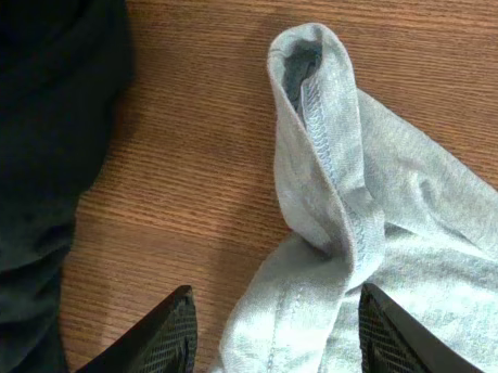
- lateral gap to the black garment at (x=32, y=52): 10 cm left
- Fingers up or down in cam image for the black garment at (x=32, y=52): up
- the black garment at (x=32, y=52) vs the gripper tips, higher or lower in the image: higher
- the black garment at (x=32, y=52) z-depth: 15 cm
